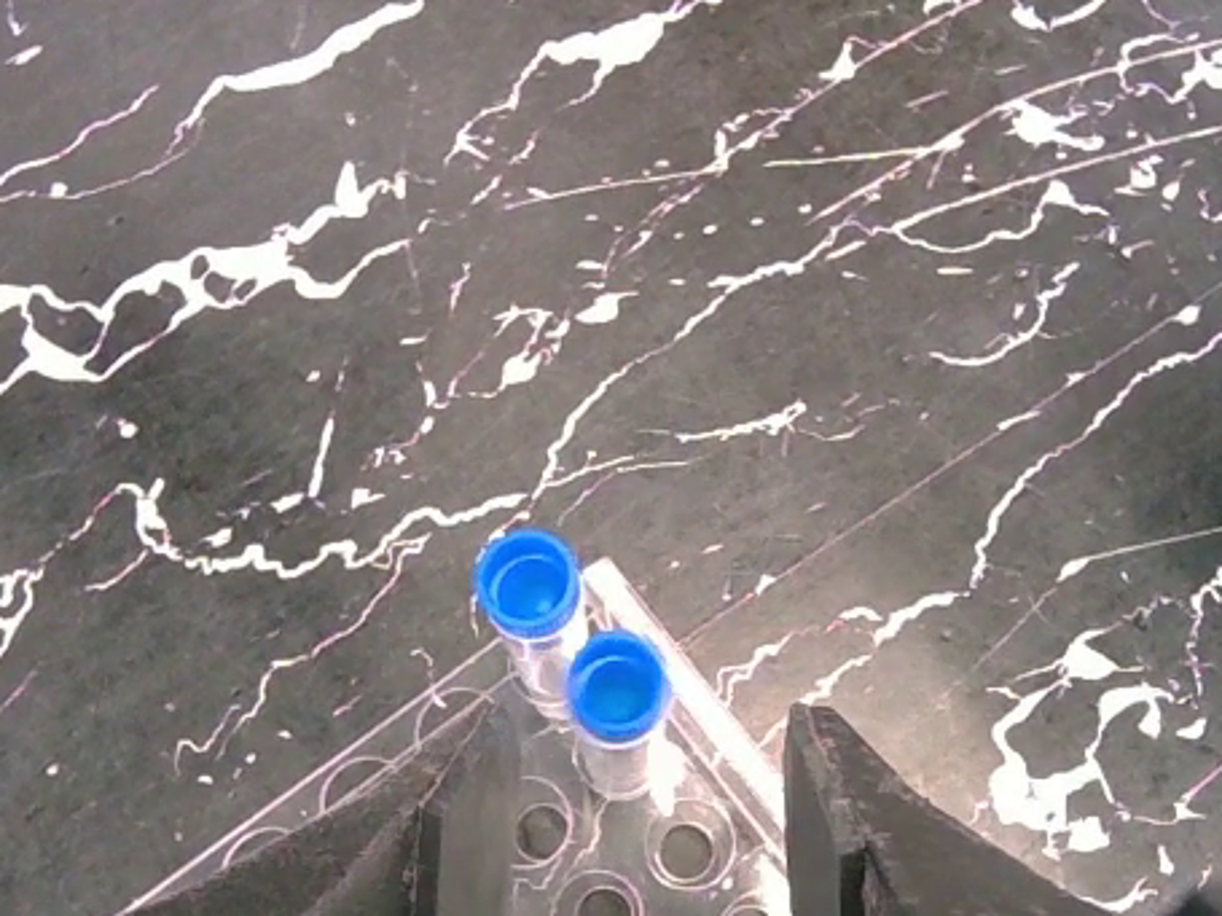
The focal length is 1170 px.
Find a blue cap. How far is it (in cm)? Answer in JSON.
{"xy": [621, 689], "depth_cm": 15.2}
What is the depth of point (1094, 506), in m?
0.241
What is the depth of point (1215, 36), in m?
0.273
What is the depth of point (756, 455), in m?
0.242
